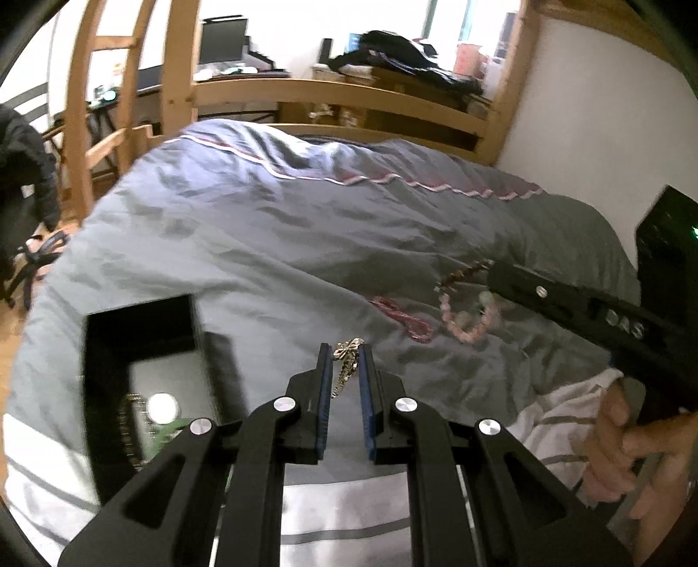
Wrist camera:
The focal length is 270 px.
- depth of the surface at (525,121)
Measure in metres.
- approximately 0.700 m
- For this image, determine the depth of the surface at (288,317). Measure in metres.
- approximately 0.277 m
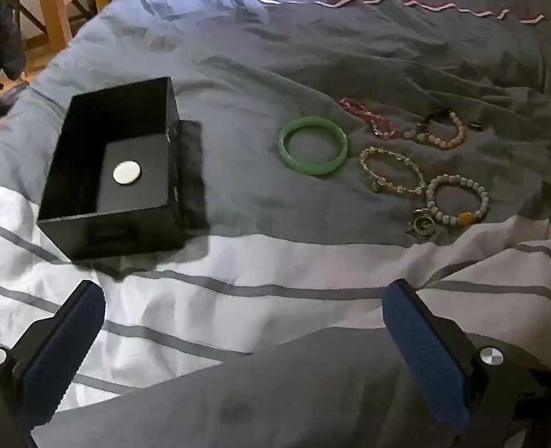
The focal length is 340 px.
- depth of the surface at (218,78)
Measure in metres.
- approximately 0.401 m
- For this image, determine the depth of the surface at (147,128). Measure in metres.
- approximately 0.369 m
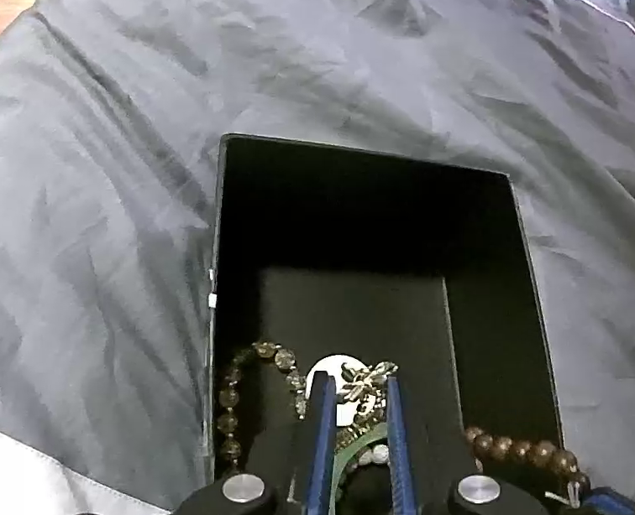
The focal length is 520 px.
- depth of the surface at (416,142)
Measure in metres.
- approximately 0.256 m
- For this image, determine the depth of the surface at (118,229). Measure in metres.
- approximately 0.191 m
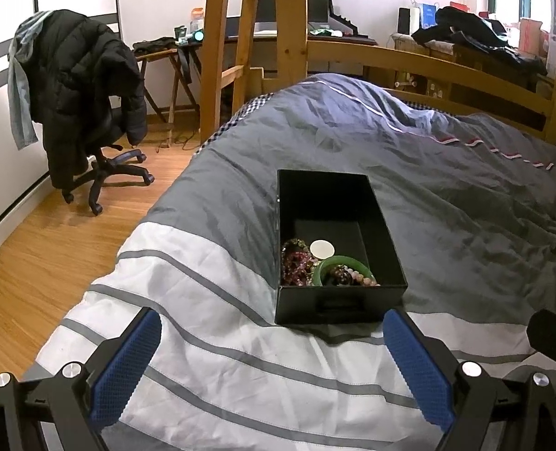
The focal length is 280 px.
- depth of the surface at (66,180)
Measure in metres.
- approximately 1.068 m
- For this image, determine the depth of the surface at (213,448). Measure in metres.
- approximately 0.152 m
